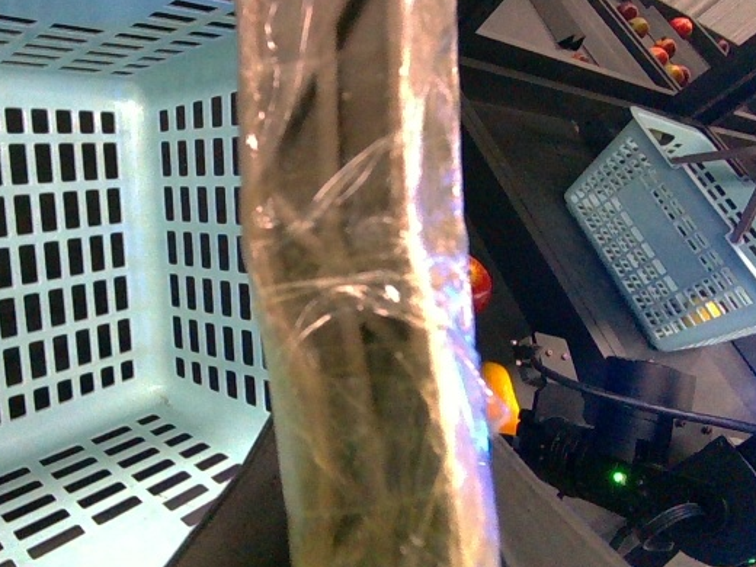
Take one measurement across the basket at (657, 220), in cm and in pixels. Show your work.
Physical size ≈ 36.3 cm
Edge pixels: (623, 131), (746, 334)
Size in pixels = sqrt((746 - 623)^2 + (334 - 131)^2) = 237 px
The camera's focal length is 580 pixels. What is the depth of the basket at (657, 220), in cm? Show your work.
Depth = focal length * physical size / size in pixels = 580 * 36.3 / 237 = 88.8 cm
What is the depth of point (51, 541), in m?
0.250
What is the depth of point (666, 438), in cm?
36.8
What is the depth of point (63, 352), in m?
0.334
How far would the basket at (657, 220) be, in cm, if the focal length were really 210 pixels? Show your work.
Depth = focal length * physical size / size in pixels = 210 * 36.3 / 237 = 32.2 cm
